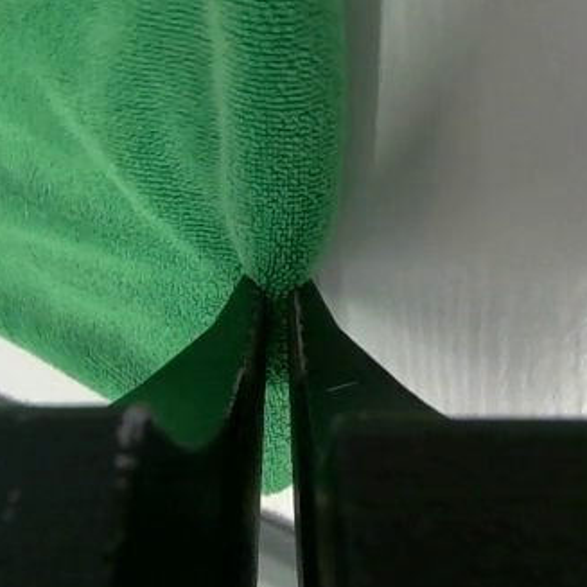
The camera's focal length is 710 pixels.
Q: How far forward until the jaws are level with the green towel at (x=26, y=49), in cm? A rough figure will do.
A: 5
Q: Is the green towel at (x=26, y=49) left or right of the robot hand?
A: left
